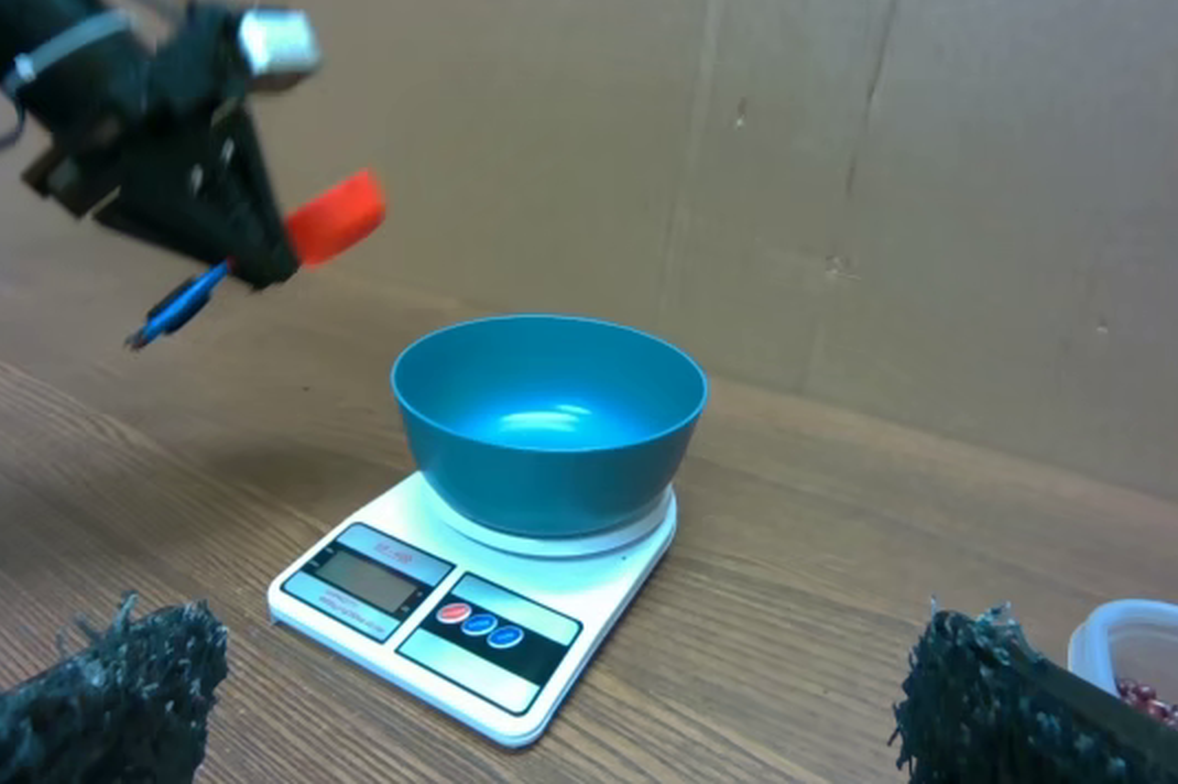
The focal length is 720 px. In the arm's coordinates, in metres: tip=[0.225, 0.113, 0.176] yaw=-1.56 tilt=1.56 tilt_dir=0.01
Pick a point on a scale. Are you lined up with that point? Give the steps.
Scale: pixel (474, 611)
Where the gripper would land if lowered vertically: below the picture
Error right in the picture ≈ -0.034 m
Error up in the picture ≈ 0.185 m
Picture right, in the arm's axes = (cos(yaw), sin(yaw)) = (cos(-1.56), sin(-1.56)) = (0.011, -1.000)
Picture up, in the arm's axes = (-sin(yaw), cos(yaw)) = (1.000, 0.011)
Move = error right × picture right + error up × picture up = -0.034 × (0.011, -1.000) + 0.185 × (1.000, 0.011) = (0.185, 0.036) m
Target = tip + move = (0.225, 0.113) + (0.185, 0.036) = (0.410, 0.149) m
Distance to move = √(0.185² + 0.036²) = 0.188 m
Lined up (within 0.02 m)? 0.188 ≥ 0.02, so no
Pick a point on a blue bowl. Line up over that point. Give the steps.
Blue bowl: pixel (551, 401)
Where the gripper would land if lowered vertically: below the picture
Error right in the picture ≈ -0.005 m
Error up in the picture ≈ 0.341 m
Picture right, in the arm's axes = (cos(yaw), sin(yaw)) = (cos(-1.56), sin(-1.56)) = (0.011, -1.000)
Picture up, in the arm's axes = (-sin(yaw), cos(yaw)) = (1.000, 0.011)
Move = error right × picture right + error up × picture up = -0.005 × (0.011, -1.000) + 0.341 × (1.000, 0.011) = (0.341, 0.009) m
Target = tip + move = (0.225, 0.113) + (0.341, 0.009) = (0.566, 0.122) m
Distance to move = √(0.341² + 0.009²) = 0.341 m
Lined up to begin with (within 0.02 m)? 0.341 ≥ 0.02, so no
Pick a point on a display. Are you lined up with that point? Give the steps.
Display: pixel (351, 573)
Where the gripper would land if lowered vertically: below the picture
Error right in the picture ≈ -0.098 m
Error up in the picture ≈ 0.206 m
Picture right, in the arm's axes = (cos(yaw), sin(yaw)) = (cos(-1.56), sin(-1.56)) = (0.011, -1.000)
Picture up, in the arm's axes = (-sin(yaw), cos(yaw)) = (1.000, 0.011)
Move = error right × picture right + error up × picture up = -0.098 × (0.011, -1.000) + 0.206 × (1.000, 0.011) = (0.205, 0.100) m
Target = tip + move = (0.225, 0.113) + (0.205, 0.100) = (0.430, 0.213) m
Distance to move = √(0.205² + 0.100²) = 0.228 m
Lined up (within 0.02 m)? 0.228 ≥ 0.02, so no
